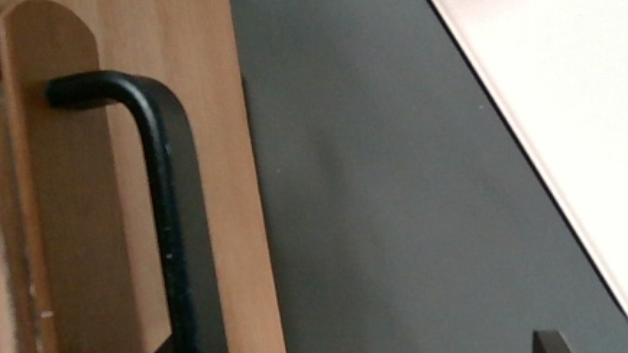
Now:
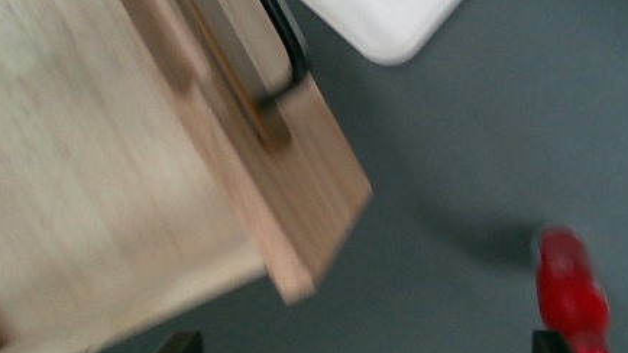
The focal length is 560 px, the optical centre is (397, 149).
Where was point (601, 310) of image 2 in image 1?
out of view
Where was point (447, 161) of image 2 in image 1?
out of view
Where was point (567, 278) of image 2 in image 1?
out of view
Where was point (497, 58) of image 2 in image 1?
out of view
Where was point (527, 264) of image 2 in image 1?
out of view
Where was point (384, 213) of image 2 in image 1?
out of view
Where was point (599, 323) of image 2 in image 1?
out of view
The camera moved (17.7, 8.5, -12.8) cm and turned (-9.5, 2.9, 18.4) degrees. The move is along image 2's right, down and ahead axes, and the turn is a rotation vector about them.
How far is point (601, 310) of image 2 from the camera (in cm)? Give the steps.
Match in image 1: out of view, so can't triangulate
Depth ≈ 40.3 cm
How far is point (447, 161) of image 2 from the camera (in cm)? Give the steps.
Match in image 1: out of view, so can't triangulate
Depth ≈ 52.6 cm
